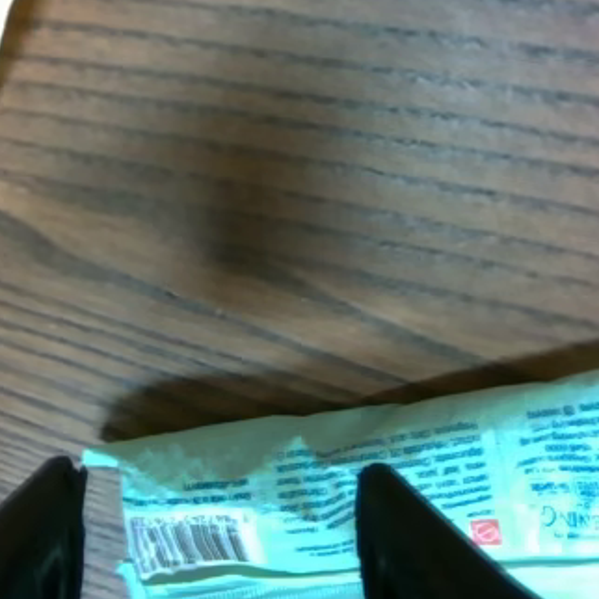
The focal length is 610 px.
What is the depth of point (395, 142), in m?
0.12
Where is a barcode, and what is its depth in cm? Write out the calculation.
Location: (177, 542)
Endpoints: (132, 547), (254, 537)
Size in the image = sqrt((254 - 132)^2 + (547 - 537)^2) = 122 px
Actual size: about 2.5 cm
Depth = focal length * actual size / size in the image = 610 * 2.5 / 122 = 12.5 cm
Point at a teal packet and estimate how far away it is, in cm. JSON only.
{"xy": [579, 467], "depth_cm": 10.7}
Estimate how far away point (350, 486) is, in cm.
11.4
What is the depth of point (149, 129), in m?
0.13
